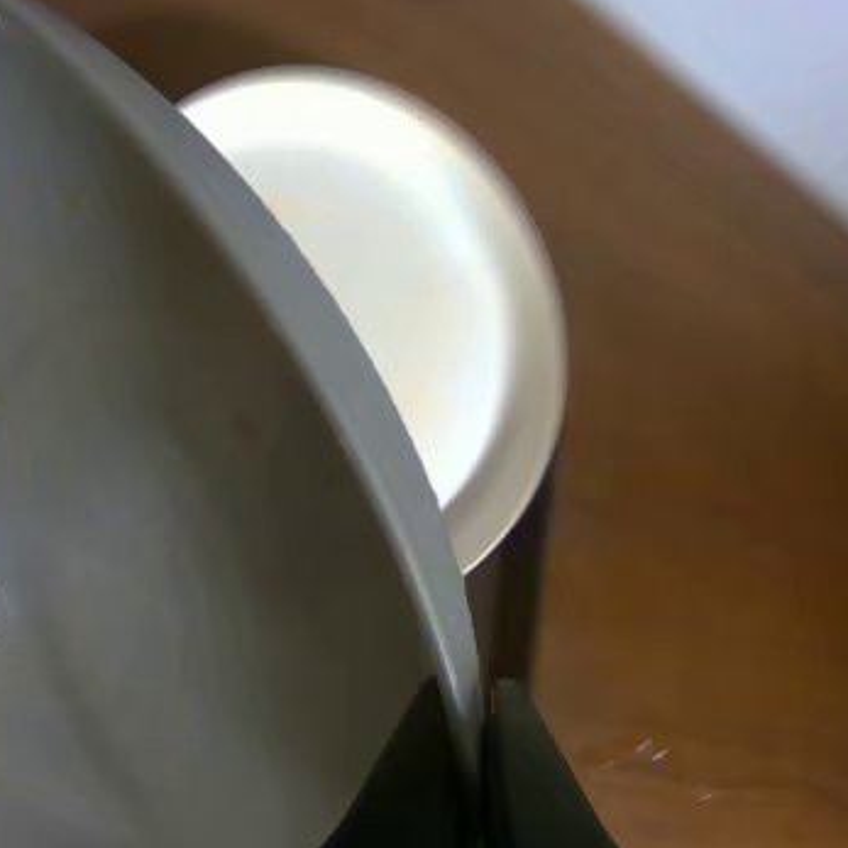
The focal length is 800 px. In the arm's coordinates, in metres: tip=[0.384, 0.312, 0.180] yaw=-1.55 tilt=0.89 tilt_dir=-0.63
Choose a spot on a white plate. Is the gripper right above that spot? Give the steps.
White plate: pixel (392, 260)
Going straight down, the gripper lands at: (324, 693)
Error right in the image ≈ 0.088 m
Error up in the image ≈ 0.150 m
Image right, in the arm's axes = (cos(yaw), sin(yaw)) = (cos(-1.55), sin(-1.55)) = (0.021, -1.000)
Image up, in the arm's axes = (-sin(yaw), cos(yaw)) = (1.000, 0.021)
Move = error right × image right + error up × image up = 0.088 × (0.021, -1.000) + 0.150 × (1.000, 0.021) = (0.152, -0.085) m
Goal = tip + move = (0.384, 0.312) + (0.152, -0.085) = (0.536, 0.227) m
Distance to move = √(0.152² + (-0.085)²) = 0.174 m
Lined up (within 0.02 m)? 0.174 ≥ 0.02, so no
